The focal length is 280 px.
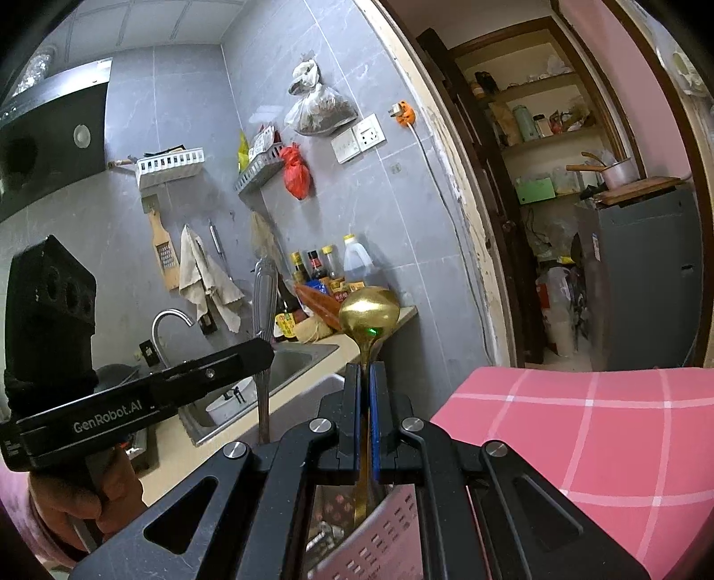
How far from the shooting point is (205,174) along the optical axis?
864 millimetres

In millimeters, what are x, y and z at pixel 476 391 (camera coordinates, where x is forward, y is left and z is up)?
(335, -160, -122)

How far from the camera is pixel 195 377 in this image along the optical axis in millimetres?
103

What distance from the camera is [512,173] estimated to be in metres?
1.483

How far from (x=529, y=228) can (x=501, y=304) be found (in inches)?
51.11

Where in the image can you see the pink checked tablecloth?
(579, 437)

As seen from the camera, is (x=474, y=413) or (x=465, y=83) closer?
(x=474, y=413)

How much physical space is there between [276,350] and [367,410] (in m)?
0.808

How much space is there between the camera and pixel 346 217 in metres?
0.815

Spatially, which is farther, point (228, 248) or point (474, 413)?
point (228, 248)

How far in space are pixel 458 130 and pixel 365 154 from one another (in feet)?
0.868

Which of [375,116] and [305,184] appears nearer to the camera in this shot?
[375,116]

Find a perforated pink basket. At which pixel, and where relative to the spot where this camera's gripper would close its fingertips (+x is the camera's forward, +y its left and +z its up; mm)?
[393,531], offset (-23, -17, -85)

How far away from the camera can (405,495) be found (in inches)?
4.43

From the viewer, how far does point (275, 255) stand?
104.0 centimetres

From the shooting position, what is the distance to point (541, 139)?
123.1cm

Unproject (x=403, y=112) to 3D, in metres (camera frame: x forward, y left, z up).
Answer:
(0.547, -0.108, 0.458)

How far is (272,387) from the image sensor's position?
2.698 ft

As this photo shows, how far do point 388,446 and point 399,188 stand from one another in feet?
2.272

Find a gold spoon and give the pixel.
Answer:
(369,308)
